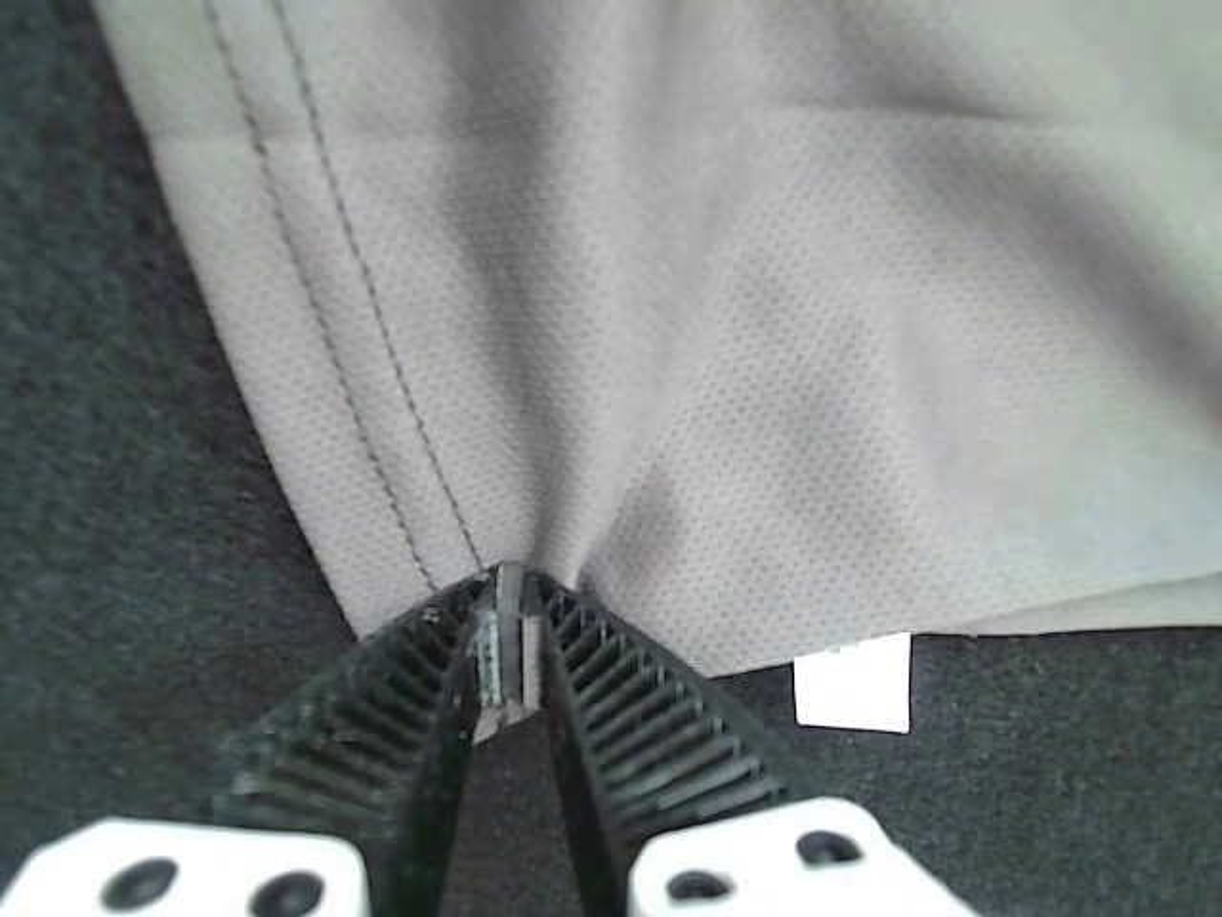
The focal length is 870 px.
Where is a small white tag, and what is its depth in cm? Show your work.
Position in the image: (854, 681)
Edges: (792, 681), (909, 684)
Size in pixels = √((909 − 792)² + (684 − 681)²) = 117 px
Actual size ≈ 2.5 cm
Distance from the camera = focal length × actual size / size in pixels = 870 × 2.5 / 117 = 18.6 cm
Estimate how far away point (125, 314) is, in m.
0.14
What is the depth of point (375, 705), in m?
0.10
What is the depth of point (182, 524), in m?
0.15
